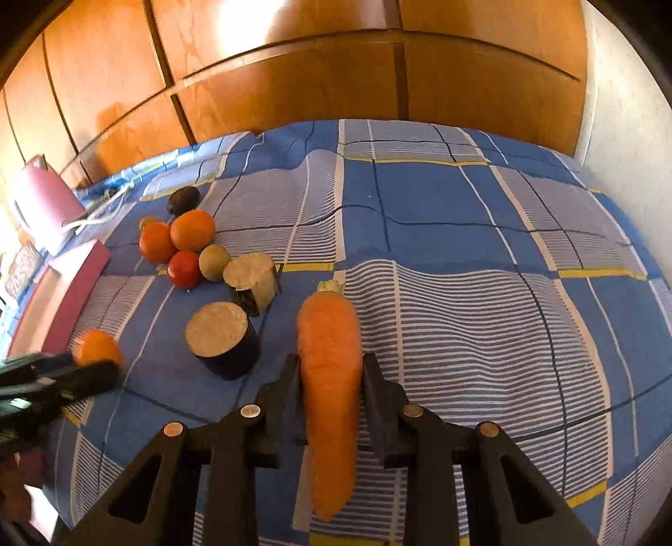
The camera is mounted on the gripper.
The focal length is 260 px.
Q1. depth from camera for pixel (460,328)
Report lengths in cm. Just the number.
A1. 12.6

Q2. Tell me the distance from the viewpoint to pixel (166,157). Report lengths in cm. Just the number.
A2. 39.7

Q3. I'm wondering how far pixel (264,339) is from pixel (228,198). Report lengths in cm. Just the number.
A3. 18.8

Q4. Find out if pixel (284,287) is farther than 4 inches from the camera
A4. Yes

